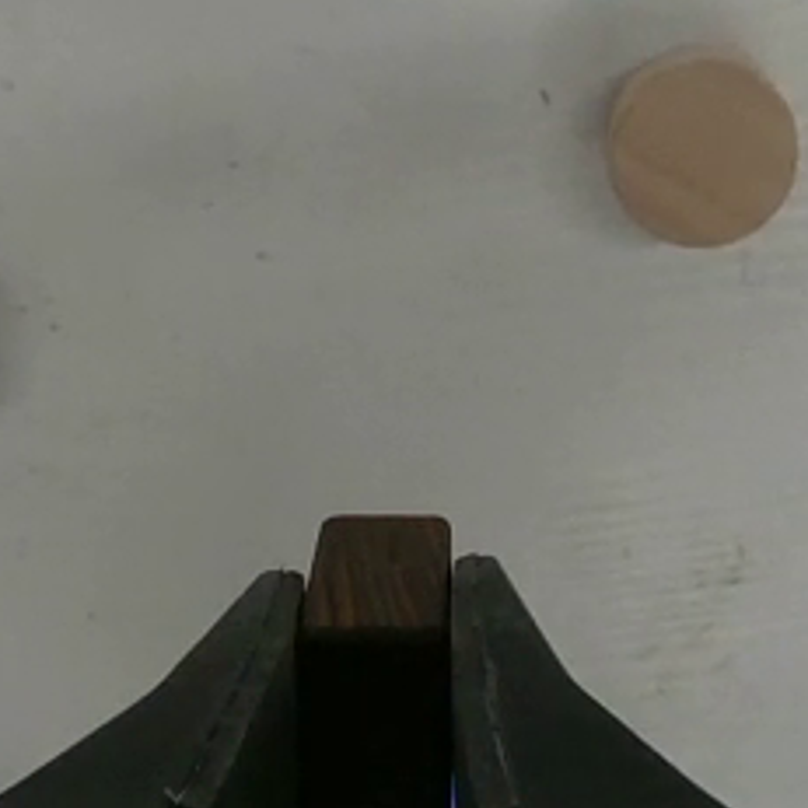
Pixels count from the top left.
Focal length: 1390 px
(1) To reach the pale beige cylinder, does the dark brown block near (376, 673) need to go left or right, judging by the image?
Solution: Right
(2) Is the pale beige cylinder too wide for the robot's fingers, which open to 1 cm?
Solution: Yep
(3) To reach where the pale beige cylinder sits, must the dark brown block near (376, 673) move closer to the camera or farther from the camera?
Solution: Farther
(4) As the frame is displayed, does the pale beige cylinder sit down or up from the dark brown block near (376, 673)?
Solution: Up
